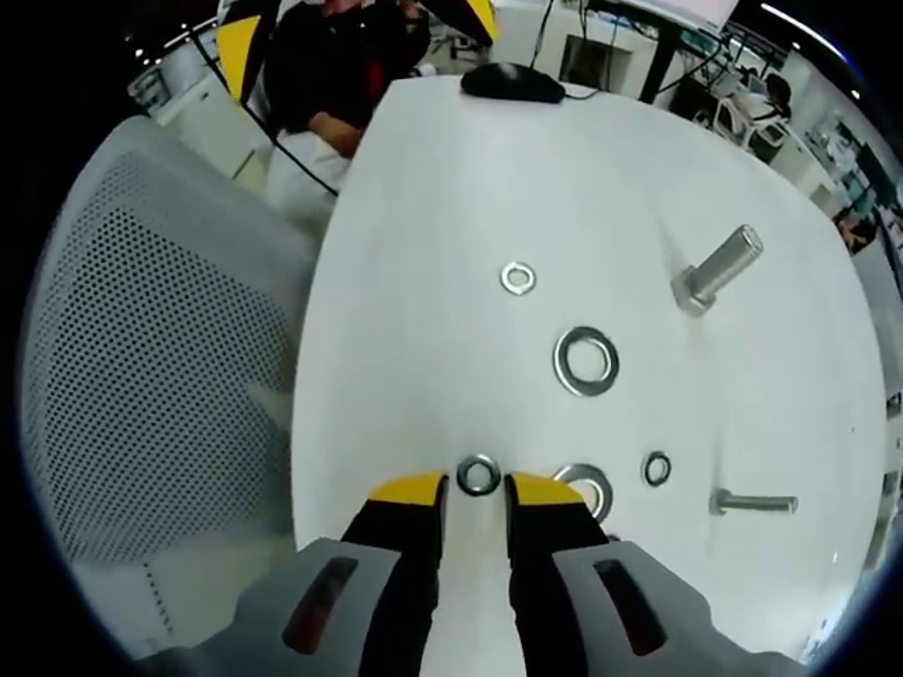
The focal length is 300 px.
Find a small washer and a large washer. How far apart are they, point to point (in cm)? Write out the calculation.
Small washer: at (517, 277), depth ≈ 15.5 cm
Large washer: at (586, 357), depth ≈ 13.9 cm
Offset across the image ≈ 5.3 cm
Depth offset = 15.5 − 13.9 = 1.6 cm
Total distance = √(offset across the image² + depth offset²) = √(5.3² + 1.6²) = 5.5 cm
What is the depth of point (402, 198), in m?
0.177
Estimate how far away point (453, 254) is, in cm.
16.0
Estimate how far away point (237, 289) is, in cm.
12.7
